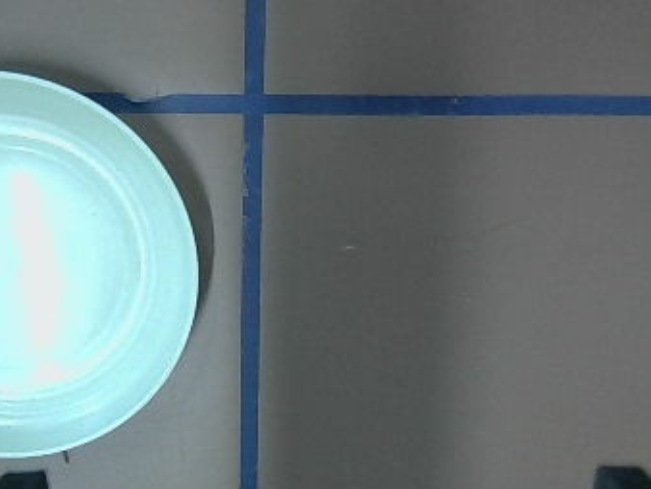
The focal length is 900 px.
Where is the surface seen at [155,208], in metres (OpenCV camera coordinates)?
(-0.085, -0.018, 0.445)

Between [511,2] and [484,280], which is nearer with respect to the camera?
[511,2]

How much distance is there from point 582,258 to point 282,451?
0.628 ft

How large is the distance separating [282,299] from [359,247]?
0.160 feet

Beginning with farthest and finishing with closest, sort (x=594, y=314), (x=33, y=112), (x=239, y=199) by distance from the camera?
(x=594, y=314) > (x=239, y=199) > (x=33, y=112)

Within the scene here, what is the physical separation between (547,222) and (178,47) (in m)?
0.209

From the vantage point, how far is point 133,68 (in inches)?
17.33

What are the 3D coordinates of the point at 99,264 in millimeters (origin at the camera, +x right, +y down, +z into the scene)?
(-116, 10, 456)

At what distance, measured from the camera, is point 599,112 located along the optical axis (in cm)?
46.6

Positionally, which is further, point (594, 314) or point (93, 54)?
point (594, 314)

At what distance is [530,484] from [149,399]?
0.724 feet

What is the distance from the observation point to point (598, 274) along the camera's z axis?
1.598 ft

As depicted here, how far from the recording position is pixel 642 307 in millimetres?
493

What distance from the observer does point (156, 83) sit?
0.443 m

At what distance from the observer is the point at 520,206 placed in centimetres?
47.4

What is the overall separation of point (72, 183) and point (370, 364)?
7.25 inches

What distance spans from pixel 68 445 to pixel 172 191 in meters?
0.146

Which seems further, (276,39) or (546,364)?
(546,364)

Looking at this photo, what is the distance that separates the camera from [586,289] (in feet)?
1.603

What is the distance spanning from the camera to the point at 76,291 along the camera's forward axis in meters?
0.459

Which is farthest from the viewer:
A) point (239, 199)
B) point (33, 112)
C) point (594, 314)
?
point (594, 314)

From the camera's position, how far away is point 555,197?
47.5 cm

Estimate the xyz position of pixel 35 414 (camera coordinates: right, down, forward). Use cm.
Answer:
(-15.4, 9.1, 46.6)
